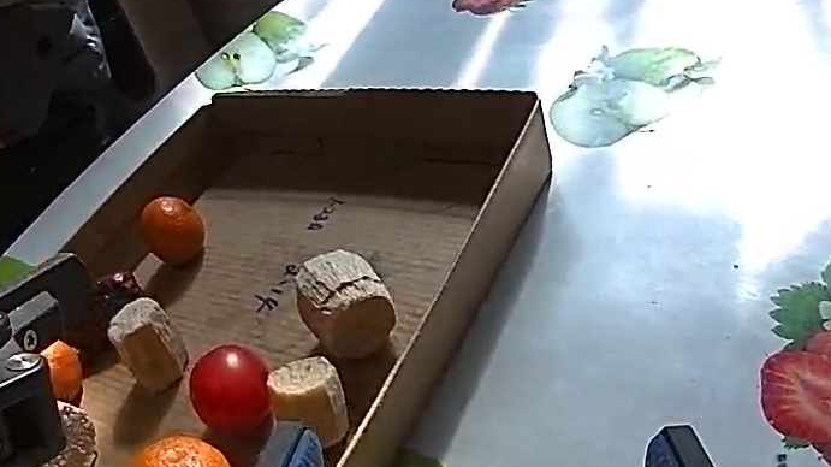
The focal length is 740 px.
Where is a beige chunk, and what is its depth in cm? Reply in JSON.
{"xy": [346, 303], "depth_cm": 24.2}
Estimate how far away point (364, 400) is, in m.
0.25
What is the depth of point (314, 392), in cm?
22.7
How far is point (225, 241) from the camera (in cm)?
34.2
